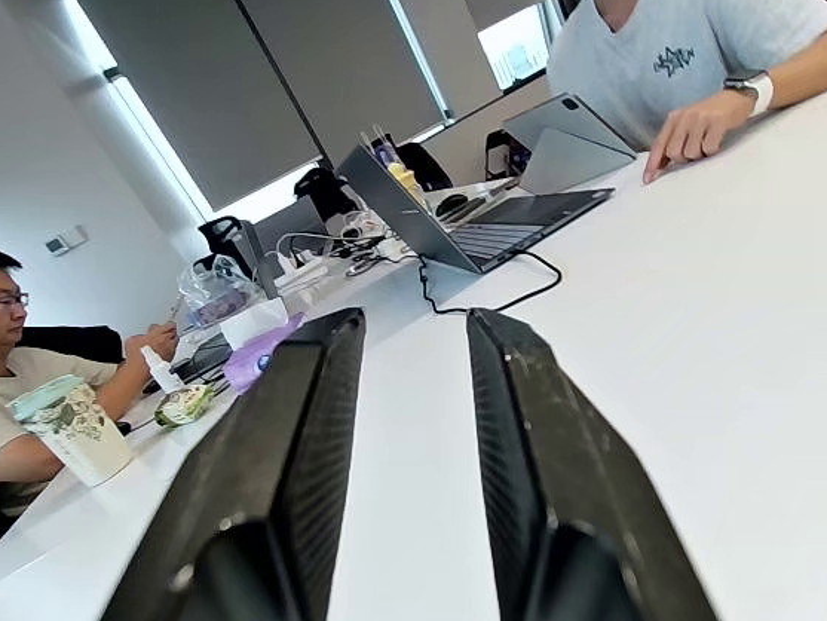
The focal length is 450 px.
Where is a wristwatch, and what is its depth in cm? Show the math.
Position in the image: (757, 82)
Opposite edges: (741, 75), (768, 106)
Apparent size = √((768 − 741)² + (106 − 75)²) = 41 px
Real size ≈ 5.9 cm
Distance = focal length × real size / apparent size = 450 × 5.9 / 41 = 64.8 cm
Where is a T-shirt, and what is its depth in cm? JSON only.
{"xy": [717, 12], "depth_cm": 73.7}
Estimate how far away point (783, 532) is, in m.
0.187
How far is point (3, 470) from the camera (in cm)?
81.1
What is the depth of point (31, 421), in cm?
57.6
